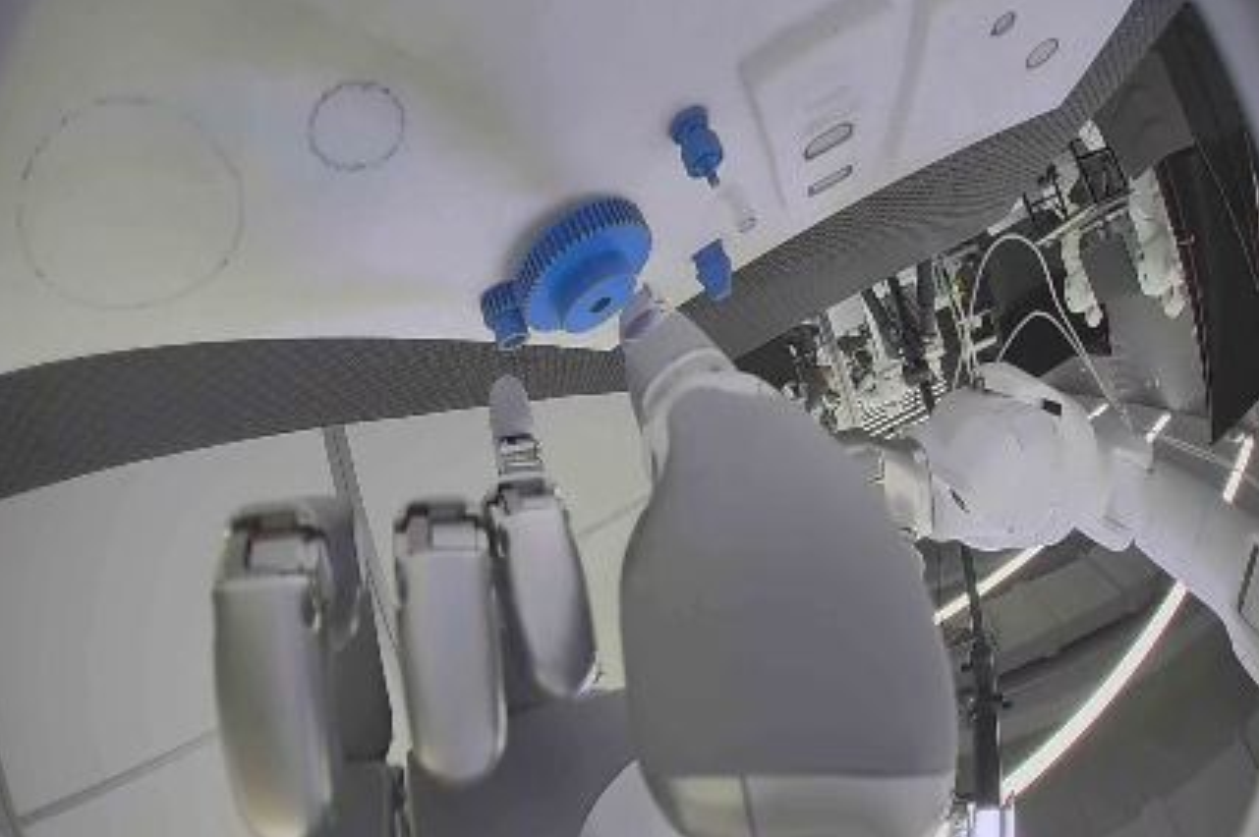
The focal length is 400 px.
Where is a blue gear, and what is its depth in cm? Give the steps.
Pixel: (582, 269)
Endpoints: (523, 310), (648, 226)
Span in pixels = sqrt((648 - 523)**2 + (310 - 226)**2) = 151 px
Actual span ~ 6.0 cm
Depth = focal length * actual span / span in pixels = 400 * 6.0 / 151 = 15.9 cm
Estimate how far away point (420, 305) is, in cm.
15.8
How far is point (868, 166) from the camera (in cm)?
16.5
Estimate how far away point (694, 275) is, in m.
0.256
